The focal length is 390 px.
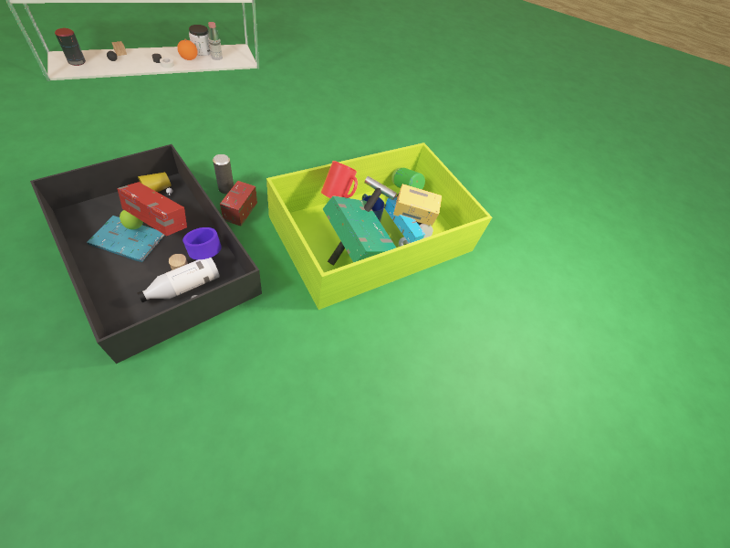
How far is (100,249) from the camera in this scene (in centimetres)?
115.5

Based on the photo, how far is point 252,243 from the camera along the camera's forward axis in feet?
4.124

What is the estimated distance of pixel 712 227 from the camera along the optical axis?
5.517 feet

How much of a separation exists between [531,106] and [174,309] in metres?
1.994

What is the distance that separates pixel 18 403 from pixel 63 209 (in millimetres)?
613

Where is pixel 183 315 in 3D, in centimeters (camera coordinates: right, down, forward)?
(-46.4, 10.6, 100.0)

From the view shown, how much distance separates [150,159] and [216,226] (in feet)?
1.076

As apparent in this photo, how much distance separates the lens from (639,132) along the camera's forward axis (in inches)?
81.56

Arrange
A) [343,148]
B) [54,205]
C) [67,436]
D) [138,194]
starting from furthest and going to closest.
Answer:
[343,148]
[54,205]
[138,194]
[67,436]

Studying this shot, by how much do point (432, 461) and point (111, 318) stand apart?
90.9cm

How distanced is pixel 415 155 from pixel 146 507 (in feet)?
4.250

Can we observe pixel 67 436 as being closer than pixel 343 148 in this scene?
Yes

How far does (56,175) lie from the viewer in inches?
44.99

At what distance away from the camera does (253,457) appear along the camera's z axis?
0.900m

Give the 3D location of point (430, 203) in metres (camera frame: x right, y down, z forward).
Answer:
(0.206, -0.223, 1.229)

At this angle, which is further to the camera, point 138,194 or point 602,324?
point 602,324

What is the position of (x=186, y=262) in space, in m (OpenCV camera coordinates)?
(-0.519, -0.033, 1.134)

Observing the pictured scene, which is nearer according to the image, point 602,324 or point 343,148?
point 602,324

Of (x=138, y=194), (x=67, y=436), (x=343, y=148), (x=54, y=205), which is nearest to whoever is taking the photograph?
(x=67, y=436)

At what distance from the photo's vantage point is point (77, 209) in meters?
1.226

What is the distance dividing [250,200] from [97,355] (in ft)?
2.043

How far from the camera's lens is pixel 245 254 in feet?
3.549

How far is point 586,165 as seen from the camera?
1.813 metres
